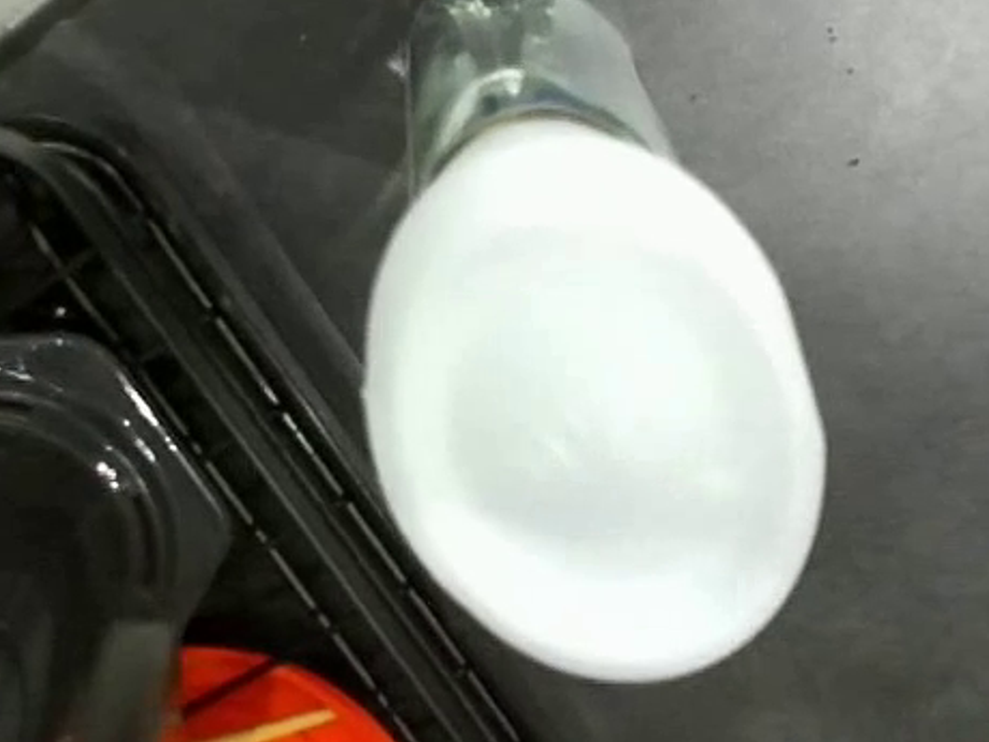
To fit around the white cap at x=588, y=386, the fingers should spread 0.049 metres.
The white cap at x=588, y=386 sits 0.176 metres from the camera.
